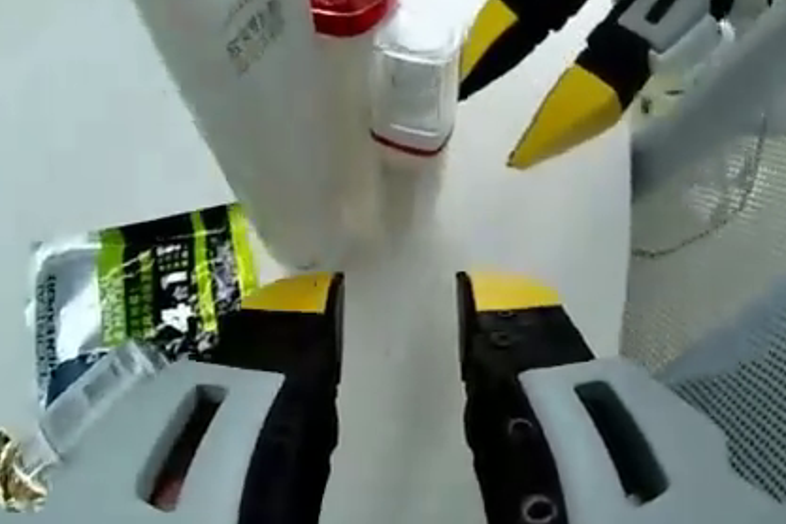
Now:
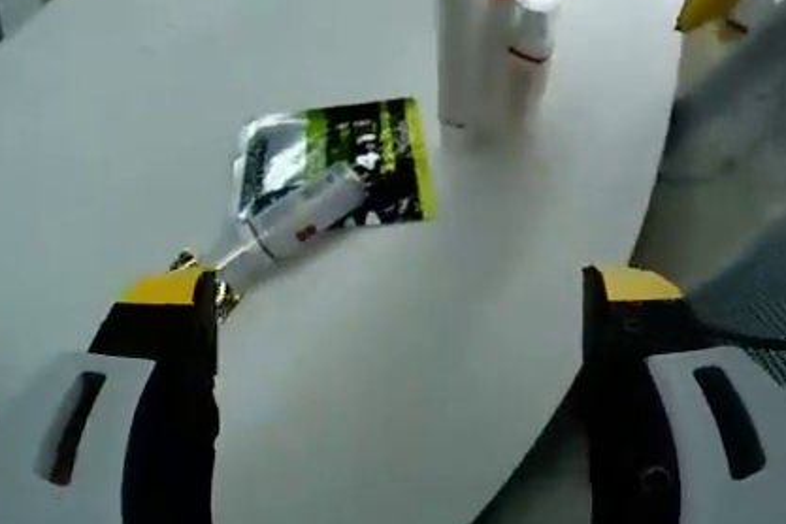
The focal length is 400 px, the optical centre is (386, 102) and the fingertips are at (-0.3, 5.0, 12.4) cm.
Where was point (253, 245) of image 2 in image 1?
[52, 453]
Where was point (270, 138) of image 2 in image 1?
[58, 275]
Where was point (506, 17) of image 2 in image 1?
[358, 73]
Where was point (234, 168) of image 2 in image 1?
[26, 318]
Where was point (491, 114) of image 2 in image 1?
[355, 230]
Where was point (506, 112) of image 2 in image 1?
[381, 227]
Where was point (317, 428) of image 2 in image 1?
out of view
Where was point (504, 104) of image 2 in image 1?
[376, 216]
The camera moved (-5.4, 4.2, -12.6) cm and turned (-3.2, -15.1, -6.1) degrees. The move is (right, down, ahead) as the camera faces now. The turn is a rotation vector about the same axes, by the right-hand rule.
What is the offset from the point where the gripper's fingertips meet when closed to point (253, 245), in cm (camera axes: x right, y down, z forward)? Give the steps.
Match in image 1: (52, 453)
Lens distortion: too large to triangulate
Depth: about 24.8 cm
Right of the camera: about -9.0 cm
Down from the camera: about 9.7 cm
Offset = (right, down, depth) - fingertips = (-9.0, 9.7, 24.8) - (-0.3, 5.0, 12.4) = (-8.7, 4.7, 12.4) cm
Is that point where the fingertips would close? no
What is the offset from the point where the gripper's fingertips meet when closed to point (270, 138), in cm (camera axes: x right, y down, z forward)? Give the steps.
Match in image 1: (58, 275)
Lens distortion: too large to triangulate
Depth: about 34.1 cm
Right of the camera: about -10.2 cm
Down from the camera: about 3.1 cm
Offset = (right, down, depth) - fingertips = (-10.2, 3.1, 34.1) - (-0.3, 5.0, 12.4) = (-9.9, -1.9, 21.7) cm
Is that point where the fingertips would close? no
